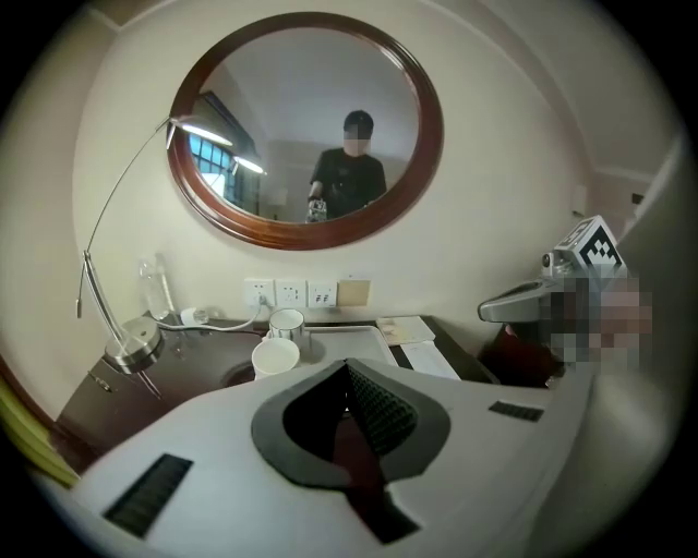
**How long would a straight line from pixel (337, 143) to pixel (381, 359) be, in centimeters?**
That's roughly 56.8 cm.

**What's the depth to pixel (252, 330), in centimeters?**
Its depth is about 44.5 cm.

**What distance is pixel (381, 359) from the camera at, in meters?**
Close to 0.392 m.

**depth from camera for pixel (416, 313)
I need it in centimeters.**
Around 60.8 cm.

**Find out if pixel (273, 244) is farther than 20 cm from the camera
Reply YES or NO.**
YES.

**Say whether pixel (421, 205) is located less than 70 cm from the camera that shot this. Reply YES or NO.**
YES.

